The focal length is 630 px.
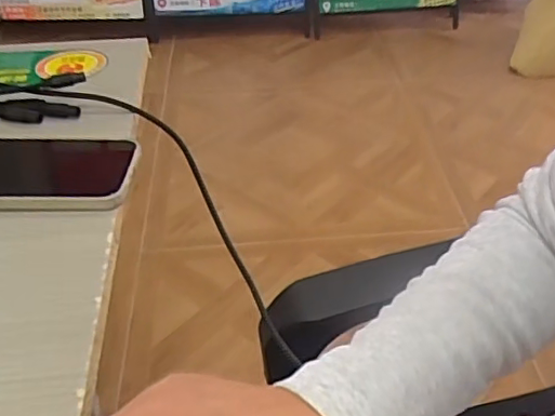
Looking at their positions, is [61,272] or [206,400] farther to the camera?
[61,272]

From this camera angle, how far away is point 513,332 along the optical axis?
0.302 m

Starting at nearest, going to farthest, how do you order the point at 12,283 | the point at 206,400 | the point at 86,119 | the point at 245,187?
the point at 206,400 < the point at 12,283 < the point at 86,119 < the point at 245,187

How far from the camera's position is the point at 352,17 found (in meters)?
2.249

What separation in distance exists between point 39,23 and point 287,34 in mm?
876

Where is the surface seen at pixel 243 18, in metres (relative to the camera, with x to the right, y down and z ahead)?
(-0.114, -0.682, 2.247)

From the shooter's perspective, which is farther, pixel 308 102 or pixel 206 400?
pixel 308 102

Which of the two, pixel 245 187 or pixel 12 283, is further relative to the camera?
pixel 245 187

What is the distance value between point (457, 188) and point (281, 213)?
485 mm

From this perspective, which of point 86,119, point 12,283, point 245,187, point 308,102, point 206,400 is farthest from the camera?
point 308,102

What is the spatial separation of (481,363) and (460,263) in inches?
2.08

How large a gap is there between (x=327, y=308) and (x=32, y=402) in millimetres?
247

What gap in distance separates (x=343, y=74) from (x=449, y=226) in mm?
799

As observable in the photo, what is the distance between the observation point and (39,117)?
50.6 cm

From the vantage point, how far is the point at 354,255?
1451 millimetres

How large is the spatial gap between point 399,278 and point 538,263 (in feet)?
0.661

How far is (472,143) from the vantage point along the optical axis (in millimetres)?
1812

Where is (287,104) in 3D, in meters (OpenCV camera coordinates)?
(0.036, -0.323, 1.935)

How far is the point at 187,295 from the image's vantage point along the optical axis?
1343 millimetres

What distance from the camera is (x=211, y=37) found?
225.3 centimetres

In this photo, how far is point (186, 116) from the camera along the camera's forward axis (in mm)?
1839

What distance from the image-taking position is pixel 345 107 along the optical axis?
188.0 cm

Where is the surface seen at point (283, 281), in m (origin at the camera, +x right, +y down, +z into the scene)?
(0.019, 0.165, 1.423)
